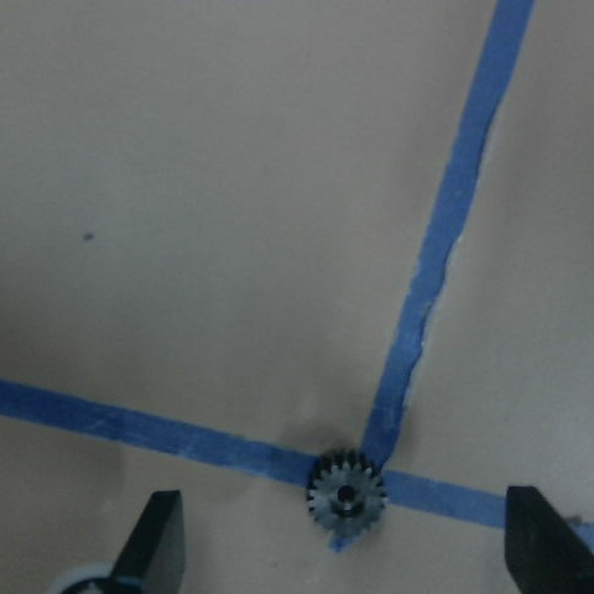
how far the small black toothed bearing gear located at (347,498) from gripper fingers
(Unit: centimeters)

0.3 cm

